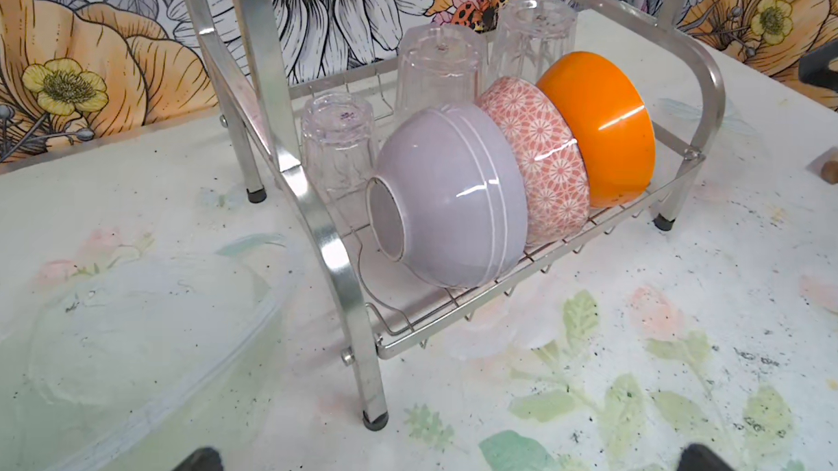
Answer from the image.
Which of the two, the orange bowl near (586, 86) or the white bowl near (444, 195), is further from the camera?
The orange bowl
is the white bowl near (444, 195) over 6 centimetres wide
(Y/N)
Y
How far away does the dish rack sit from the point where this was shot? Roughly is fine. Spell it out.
Twenty centimetres
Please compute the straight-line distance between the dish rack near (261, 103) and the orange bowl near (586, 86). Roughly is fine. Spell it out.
Twenty-one centimetres
